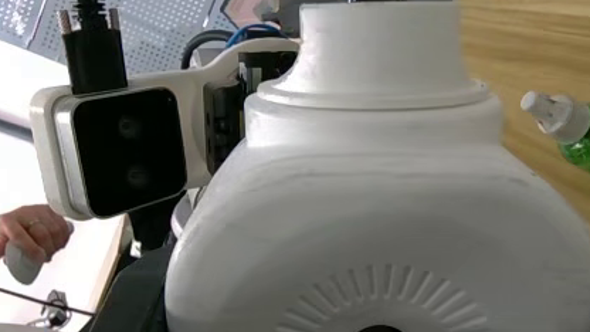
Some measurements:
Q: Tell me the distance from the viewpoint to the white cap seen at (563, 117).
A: About 33.5 centimeters.
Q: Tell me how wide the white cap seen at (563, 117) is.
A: About 2.4 centimeters.
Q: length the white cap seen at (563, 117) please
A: About 4.4 centimeters.
